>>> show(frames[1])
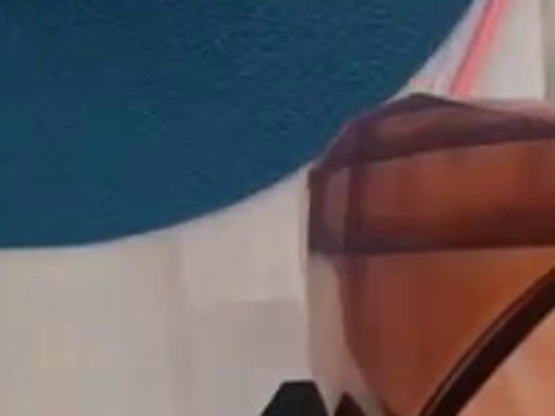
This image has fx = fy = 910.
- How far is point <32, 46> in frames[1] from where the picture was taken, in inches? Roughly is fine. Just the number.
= 13
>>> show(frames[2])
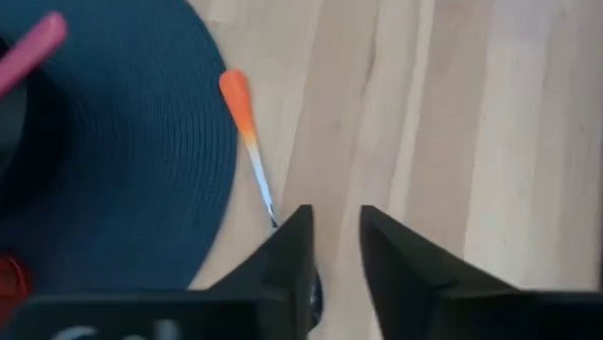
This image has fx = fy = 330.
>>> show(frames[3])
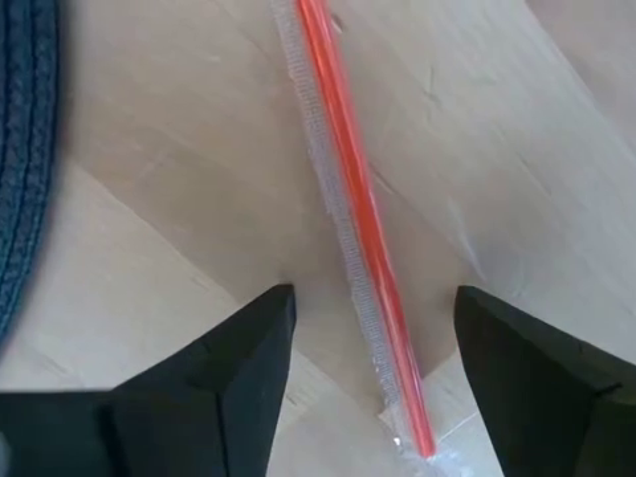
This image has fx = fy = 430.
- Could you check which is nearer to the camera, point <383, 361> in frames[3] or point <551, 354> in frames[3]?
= point <551, 354> in frames[3]
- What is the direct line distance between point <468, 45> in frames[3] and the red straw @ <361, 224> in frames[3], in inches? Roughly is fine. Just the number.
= 2
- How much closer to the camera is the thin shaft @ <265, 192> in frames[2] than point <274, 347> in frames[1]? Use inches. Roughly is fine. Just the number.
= 4
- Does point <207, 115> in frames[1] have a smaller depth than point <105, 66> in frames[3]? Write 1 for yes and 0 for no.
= 0
